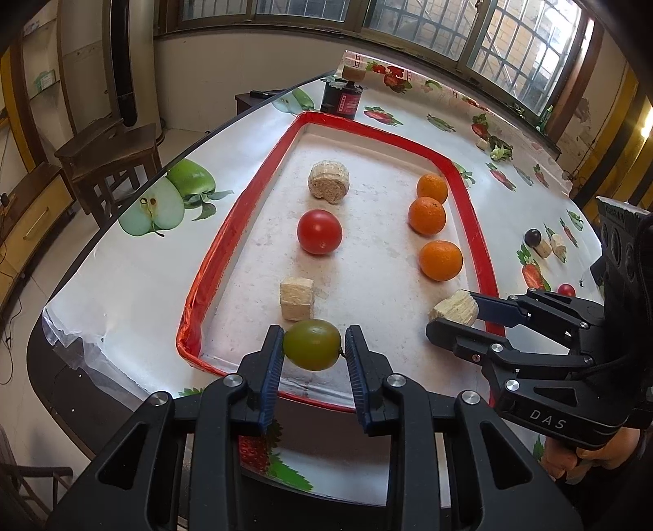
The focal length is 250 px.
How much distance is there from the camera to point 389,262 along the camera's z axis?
0.192 metres

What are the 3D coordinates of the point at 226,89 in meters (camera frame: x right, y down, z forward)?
(-0.577, -1.185, 1.286)

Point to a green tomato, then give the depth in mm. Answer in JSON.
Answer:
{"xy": [312, 344], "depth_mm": 110}

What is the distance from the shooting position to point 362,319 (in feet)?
0.528

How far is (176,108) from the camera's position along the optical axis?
1448 millimetres

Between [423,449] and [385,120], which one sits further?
[385,120]

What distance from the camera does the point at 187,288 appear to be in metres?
0.149

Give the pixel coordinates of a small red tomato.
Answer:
(566, 290)

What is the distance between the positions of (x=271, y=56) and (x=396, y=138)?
4.490 feet

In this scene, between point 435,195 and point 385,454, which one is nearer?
point 385,454

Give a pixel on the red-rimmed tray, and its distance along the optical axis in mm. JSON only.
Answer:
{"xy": [229, 229], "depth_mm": 151}

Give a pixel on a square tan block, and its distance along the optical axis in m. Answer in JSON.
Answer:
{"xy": [297, 298], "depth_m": 0.136}

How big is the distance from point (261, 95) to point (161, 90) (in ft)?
3.633

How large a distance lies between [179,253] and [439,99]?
0.688 metres

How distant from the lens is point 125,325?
12.3 cm

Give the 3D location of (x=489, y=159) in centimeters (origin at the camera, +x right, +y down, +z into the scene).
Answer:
(39.2, -24.3, 42.1)

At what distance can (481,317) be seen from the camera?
0.152 meters

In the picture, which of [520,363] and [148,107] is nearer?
[520,363]

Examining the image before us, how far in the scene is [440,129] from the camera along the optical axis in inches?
17.24

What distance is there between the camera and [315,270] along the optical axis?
176 millimetres

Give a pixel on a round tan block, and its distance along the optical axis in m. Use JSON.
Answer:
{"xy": [327, 180], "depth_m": 0.195}

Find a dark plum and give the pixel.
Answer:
(533, 236)

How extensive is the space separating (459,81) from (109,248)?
1.518 m
